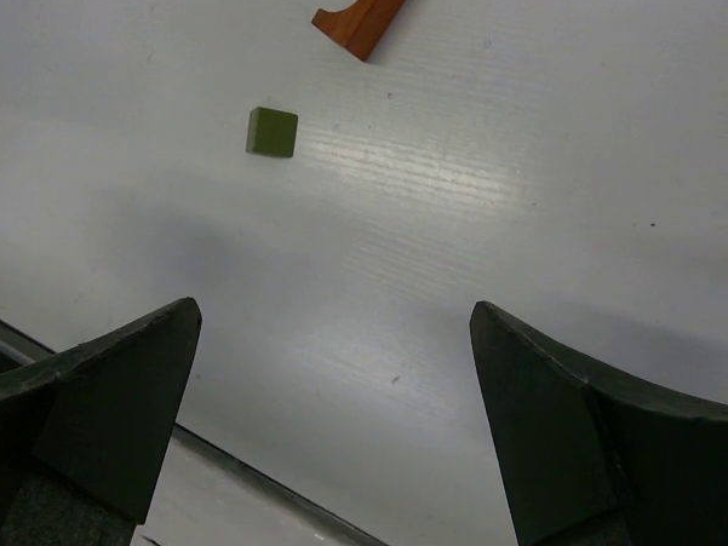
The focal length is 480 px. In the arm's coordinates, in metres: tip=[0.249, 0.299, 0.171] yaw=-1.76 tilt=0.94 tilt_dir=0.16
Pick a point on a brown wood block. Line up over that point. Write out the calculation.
Brown wood block: at (355, 28)
Spot straight below the gripper: (451, 281)
Gap right in the image ≈ -0.049 m
Gap up in the image ≈ 0.147 m
Image right, in the arm's axes = (cos(yaw), sin(yaw)) = (cos(-1.76), sin(-1.76)) = (-0.188, -0.982)
Image up, in the arm's axes = (-sin(yaw), cos(yaw)) = (0.982, -0.188)
Move = gap right × image right + gap up × image up = -0.049 × (-0.188, -0.982) + 0.147 × (0.982, -0.188) = (0.154, 0.020) m
Target = tip + move = (0.249, 0.299) + (0.154, 0.020) = (0.403, 0.319) m
Length of the move = √(0.154² + 0.020²) = 0.155 m
Lined up before the move (within 0.02 m)? 0.155 ≥ 0.02, so no
